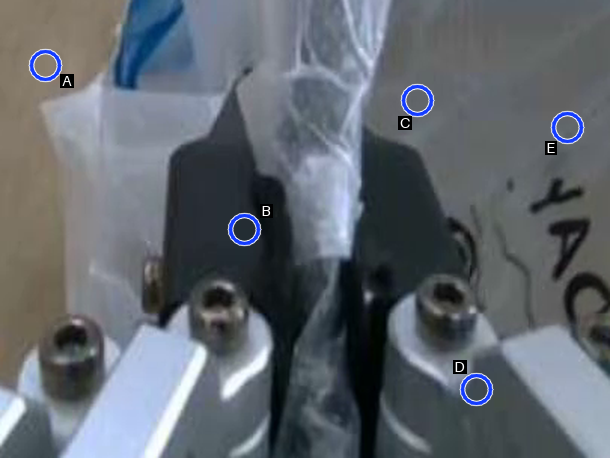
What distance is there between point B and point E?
Around 16.1 cm.
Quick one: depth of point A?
About 53.3 cm from the camera.
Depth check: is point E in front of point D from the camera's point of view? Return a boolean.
False
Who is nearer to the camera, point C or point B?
The closer one is point B.
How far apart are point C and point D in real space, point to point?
About 13.9 cm apart.
